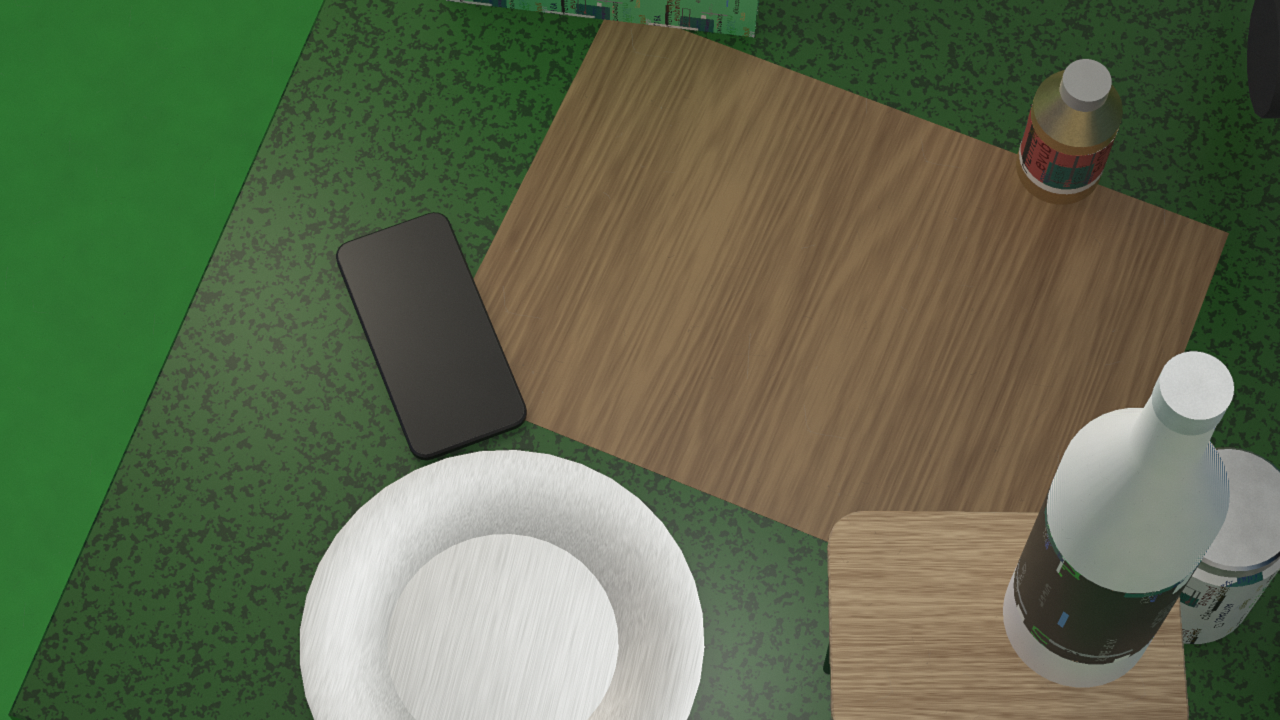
The Euclidean distance from the bottle at x=1122, y=529 to the phone at x=431, y=336 measures sixty-two centimetres.
The photo places the phone at x=431, y=336 at a depth of one hundred sixty-four centimetres.
Measured from the camera, the point at x=404, y=506 is one hundred fifty-nine centimetres away.
Comparing the bottle at x=1122, y=529 and the point at x=609, y=491, the more distant object is the point at x=609, y=491.
The point at x=735, y=16 sits one hundred seventy-one centimetres from the camera.
Of the point at x=1023, y=703 and the point at x=505, y=355, the one sitting further away is the point at x=505, y=355.
The distance from the point at x=305, y=342 to the point at x=609, y=491 is twenty-two centimetres.
The scene depth at the point at x=56, y=315 is two hundred sixty-two centimetres.
